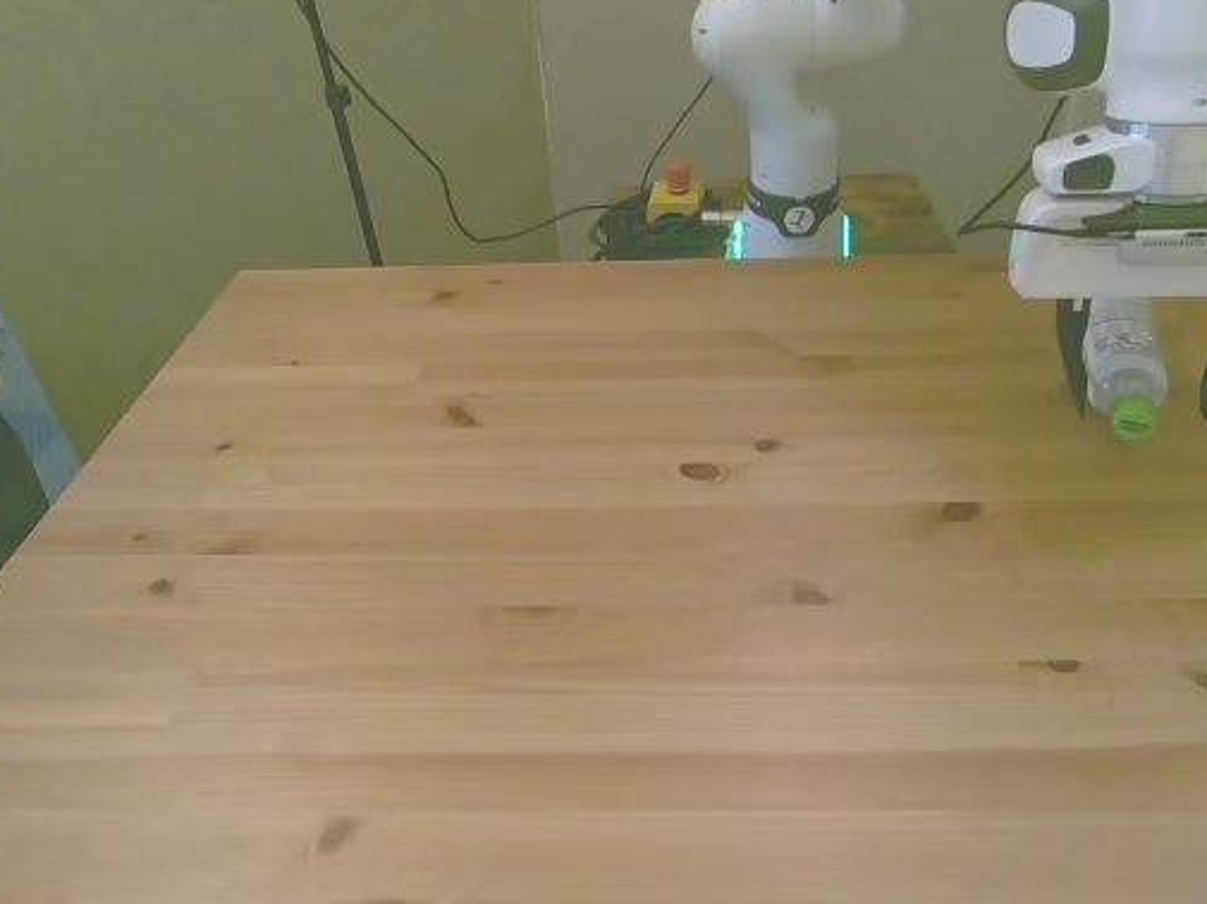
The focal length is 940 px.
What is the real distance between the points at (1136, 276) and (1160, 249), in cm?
2.3
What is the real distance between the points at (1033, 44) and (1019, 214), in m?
0.117
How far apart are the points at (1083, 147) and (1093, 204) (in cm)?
3.9
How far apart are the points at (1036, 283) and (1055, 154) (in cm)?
8.9
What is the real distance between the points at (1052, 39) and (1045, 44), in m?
0.007
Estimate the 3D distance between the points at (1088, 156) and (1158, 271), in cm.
9.9
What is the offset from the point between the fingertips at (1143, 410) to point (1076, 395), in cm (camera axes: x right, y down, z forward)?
-5.2, -1.1, -0.4
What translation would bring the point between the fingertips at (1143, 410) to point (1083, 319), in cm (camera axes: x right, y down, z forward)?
-5.7, -6.7, -2.7
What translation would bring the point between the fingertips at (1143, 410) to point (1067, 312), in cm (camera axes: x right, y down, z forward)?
-6.8, -7.2, -2.6
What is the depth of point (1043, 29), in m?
0.632
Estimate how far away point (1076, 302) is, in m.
0.662
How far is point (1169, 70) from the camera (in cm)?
57.1
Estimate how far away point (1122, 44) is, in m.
0.590
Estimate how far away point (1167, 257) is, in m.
0.630
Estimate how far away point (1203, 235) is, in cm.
62.2
